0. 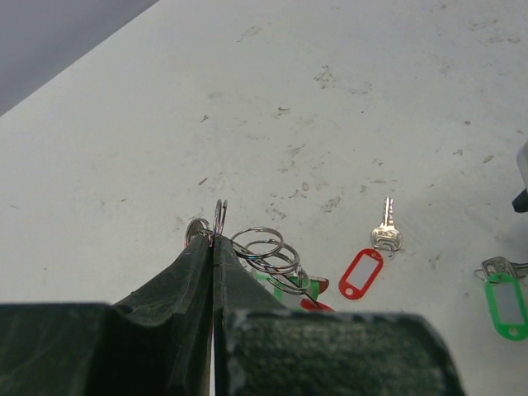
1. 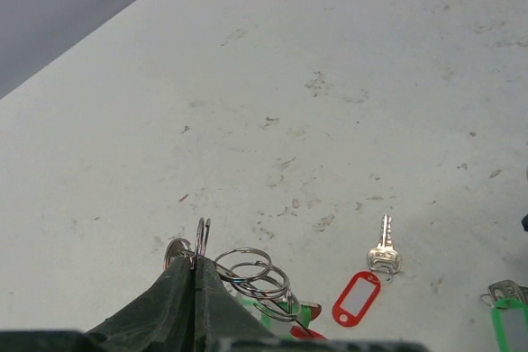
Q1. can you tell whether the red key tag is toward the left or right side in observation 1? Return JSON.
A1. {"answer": "right"}

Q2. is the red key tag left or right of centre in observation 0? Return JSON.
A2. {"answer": "right"}

